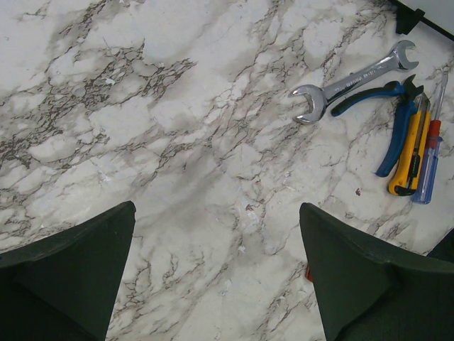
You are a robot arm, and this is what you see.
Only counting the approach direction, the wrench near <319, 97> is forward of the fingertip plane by 0.209 m.
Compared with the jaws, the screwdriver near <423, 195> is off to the right.
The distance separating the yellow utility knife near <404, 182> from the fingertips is 0.319 m.
